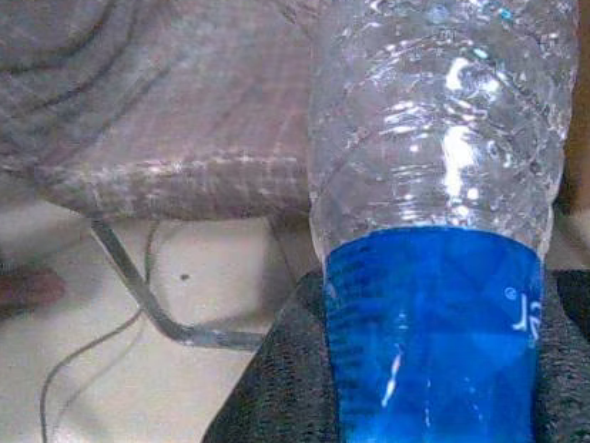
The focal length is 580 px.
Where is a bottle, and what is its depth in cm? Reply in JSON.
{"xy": [446, 53], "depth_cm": 8.3}
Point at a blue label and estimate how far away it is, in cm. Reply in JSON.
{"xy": [433, 308], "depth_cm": 6.5}
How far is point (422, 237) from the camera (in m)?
0.07
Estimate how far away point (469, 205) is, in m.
0.07
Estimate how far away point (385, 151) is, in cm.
7.7
